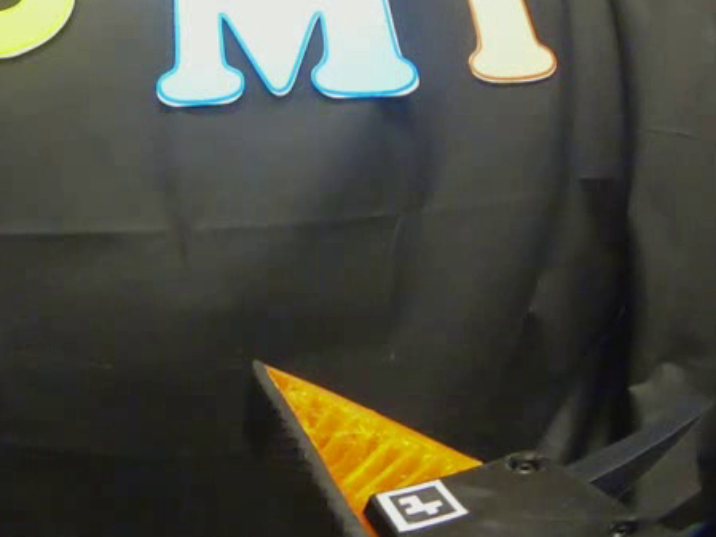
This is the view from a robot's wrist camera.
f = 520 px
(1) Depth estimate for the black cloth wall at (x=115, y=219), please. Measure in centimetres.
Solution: ~62.2 cm
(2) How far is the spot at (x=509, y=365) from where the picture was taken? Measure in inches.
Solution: ~35.5 in
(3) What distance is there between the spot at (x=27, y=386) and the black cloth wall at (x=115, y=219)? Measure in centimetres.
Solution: ~32.1 cm
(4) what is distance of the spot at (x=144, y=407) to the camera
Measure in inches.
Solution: ~27.5 in
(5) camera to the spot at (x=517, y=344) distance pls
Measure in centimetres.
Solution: ~89.5 cm
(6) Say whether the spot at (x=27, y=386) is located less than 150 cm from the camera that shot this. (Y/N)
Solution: Y
